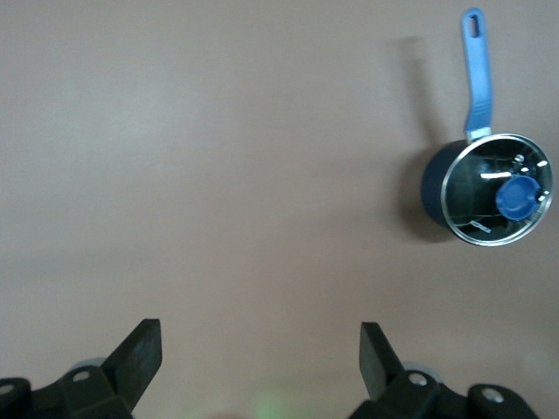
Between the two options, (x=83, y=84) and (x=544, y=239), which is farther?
(x=544, y=239)

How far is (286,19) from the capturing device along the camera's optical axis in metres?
0.523

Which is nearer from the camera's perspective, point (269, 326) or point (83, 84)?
point (83, 84)

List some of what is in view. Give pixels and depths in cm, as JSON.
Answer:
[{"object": "pot", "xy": [438, 188], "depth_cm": 51.5}]

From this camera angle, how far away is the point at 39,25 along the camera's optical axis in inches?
20.12

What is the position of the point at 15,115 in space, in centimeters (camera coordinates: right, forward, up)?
(-42.7, 53.6, 15.6)

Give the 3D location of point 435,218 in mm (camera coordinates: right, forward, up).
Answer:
(258, 569, -9)

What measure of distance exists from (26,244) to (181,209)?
0.912ft

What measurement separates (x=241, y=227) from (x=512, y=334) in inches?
22.56

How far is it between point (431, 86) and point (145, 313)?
2.098 ft

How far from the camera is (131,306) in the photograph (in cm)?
61.6

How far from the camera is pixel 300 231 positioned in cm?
59.9

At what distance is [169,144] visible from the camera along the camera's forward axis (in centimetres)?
55.6

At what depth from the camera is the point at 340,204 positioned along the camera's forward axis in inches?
23.27

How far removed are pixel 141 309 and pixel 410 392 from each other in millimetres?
611

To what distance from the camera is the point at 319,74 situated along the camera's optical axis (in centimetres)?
54.3

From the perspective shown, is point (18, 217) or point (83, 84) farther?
point (18, 217)

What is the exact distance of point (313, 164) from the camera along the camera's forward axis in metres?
0.574
